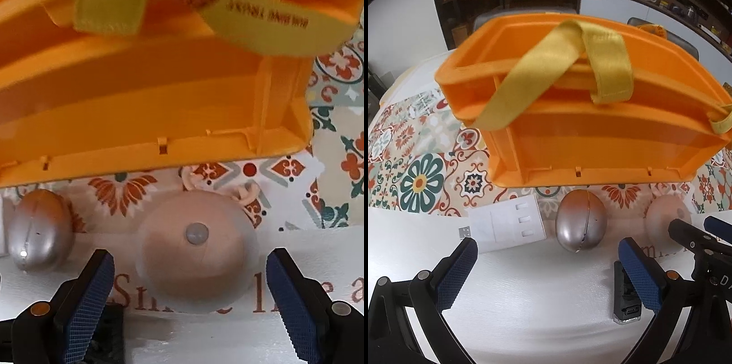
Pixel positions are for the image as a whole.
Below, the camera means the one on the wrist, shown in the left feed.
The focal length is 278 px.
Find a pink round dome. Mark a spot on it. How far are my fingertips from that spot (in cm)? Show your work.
Where the fingertips would meet: pixel (192, 258), depth: about 12.9 cm
Pink round dome: pixel (197, 255), depth: about 14.0 cm
Forward = object depth - fingertip depth = 14.0 - 12.9 = 1.1 cm
Right of the fingertips: about 0.2 cm
Down from the fingertips: about 0.1 cm
Distance = sqrt(forward^2 + right^2 + down^2) = sqrt(1.1^2 + 0.2^2 + 0.1^2) = 1.1 cm
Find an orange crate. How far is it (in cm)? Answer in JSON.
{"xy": [114, 88], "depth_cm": 12.6}
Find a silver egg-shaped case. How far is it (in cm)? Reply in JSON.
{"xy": [41, 237], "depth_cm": 16.5}
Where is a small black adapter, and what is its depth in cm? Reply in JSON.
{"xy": [105, 357], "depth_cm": 14.1}
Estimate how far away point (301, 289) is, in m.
0.086
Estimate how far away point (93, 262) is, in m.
0.106
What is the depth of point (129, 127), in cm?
16.5
